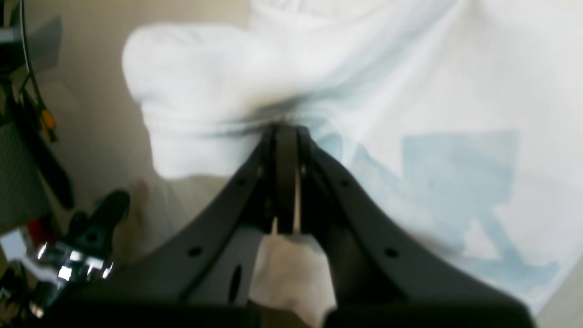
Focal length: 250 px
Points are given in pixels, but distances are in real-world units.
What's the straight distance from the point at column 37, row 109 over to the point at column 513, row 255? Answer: 89.4 centimetres
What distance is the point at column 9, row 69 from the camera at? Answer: 62.5 centimetres
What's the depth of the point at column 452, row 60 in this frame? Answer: 14.8 centimetres
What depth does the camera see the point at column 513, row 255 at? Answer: 16.6 centimetres
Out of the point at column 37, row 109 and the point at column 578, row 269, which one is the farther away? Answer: The point at column 37, row 109
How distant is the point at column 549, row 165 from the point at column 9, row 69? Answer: 102.9 centimetres
